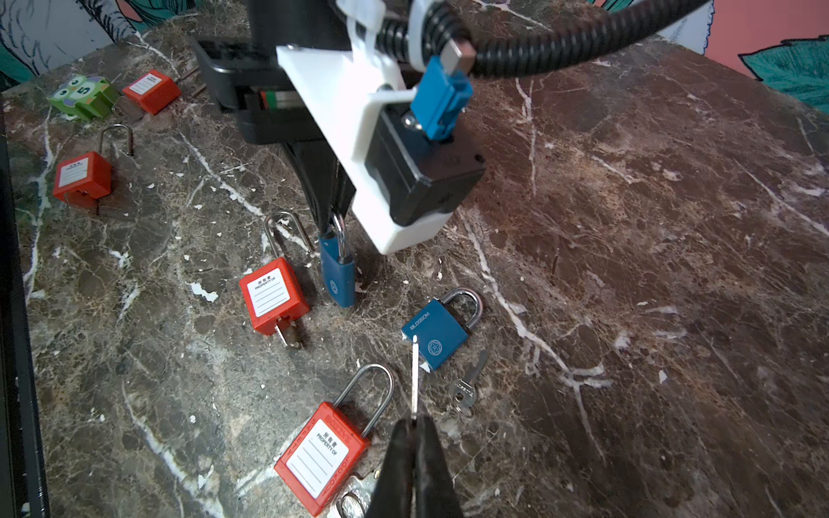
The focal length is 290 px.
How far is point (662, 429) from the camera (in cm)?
19.0
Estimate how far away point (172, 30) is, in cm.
44.6
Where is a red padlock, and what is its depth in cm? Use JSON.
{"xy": [84, 173], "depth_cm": 29.9}
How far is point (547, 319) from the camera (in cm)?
22.4
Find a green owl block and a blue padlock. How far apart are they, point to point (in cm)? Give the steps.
Green owl block: pixel (84, 98), depth ≈ 35.8 cm
Blue padlock: pixel (335, 256), depth ≈ 20.6 cm
Offset across the image ≈ 39.3 cm
Depth offset = 35.8 - 20.6 = 15.2 cm
Straight-line distance = sqrt(offset across the image^2 + depth offset^2) = sqrt(39.3^2 + 15.2^2) = 42.1 cm
